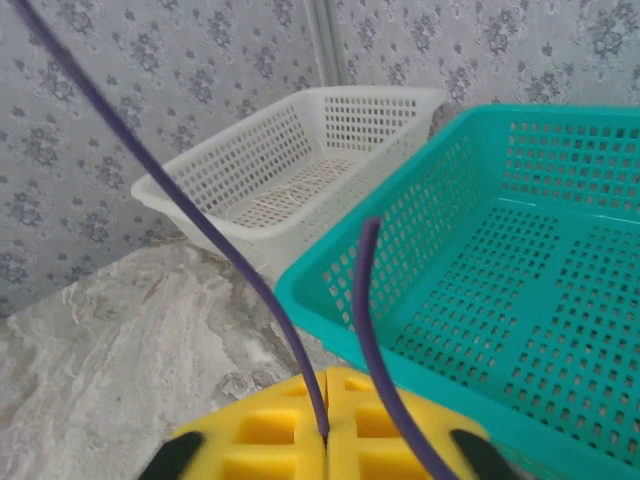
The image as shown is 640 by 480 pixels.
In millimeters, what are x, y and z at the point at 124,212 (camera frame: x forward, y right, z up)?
(593, -301, 43)

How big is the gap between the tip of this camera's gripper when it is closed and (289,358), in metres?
0.264

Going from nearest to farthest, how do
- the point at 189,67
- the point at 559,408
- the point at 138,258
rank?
the point at 559,408
the point at 138,258
the point at 189,67

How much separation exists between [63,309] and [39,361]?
3.17 inches

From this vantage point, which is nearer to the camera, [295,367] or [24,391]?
[295,367]

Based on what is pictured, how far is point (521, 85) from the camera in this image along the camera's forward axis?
0.463 m

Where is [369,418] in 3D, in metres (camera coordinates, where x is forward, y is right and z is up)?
(0.072, 0.009, -0.033)

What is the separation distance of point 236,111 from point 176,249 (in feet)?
0.838

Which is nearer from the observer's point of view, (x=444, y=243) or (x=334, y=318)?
(x=334, y=318)

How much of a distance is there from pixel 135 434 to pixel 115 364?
0.092 m

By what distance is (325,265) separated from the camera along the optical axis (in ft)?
0.938

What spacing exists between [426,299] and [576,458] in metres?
0.215

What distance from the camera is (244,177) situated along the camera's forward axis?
0.573 meters

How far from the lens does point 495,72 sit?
1.578ft

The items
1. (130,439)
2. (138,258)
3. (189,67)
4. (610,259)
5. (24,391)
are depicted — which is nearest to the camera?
(130,439)

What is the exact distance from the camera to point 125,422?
329 mm

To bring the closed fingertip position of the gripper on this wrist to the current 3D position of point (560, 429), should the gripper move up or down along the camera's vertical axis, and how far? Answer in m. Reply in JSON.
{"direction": "down", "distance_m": 0.088}

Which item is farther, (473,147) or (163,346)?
(473,147)

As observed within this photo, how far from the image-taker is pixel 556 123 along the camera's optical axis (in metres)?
0.393

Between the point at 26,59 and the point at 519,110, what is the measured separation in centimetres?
57.0

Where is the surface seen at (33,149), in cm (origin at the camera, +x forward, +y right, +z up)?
(49.7, -37.0, 11.7)

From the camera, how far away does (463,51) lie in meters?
0.501

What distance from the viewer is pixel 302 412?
0.070m

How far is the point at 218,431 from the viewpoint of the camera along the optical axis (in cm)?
6.4

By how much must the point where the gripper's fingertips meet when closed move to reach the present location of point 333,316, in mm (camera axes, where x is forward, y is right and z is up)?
(203, 8, -22)

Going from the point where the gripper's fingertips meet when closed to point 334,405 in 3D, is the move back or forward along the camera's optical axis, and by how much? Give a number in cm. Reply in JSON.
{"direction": "back", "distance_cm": 2.1}

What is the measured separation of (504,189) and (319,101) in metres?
0.327
